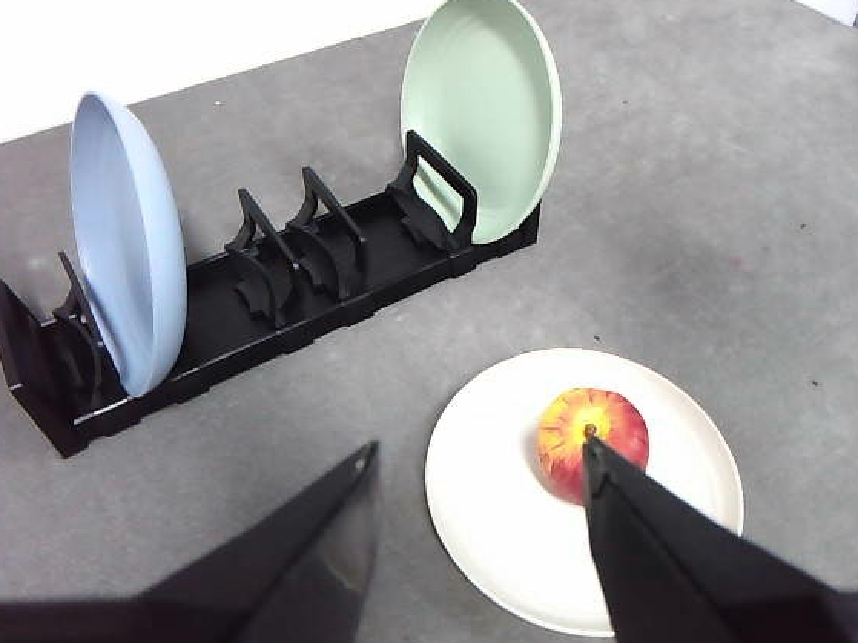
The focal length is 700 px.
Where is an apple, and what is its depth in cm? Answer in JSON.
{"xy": [582, 413], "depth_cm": 44.3}
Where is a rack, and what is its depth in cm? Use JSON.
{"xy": [284, 286], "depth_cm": 55.7}
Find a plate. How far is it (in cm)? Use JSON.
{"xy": [479, 82], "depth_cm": 58.6}
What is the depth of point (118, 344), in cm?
50.7
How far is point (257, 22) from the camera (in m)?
0.786
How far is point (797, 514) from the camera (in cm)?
46.4
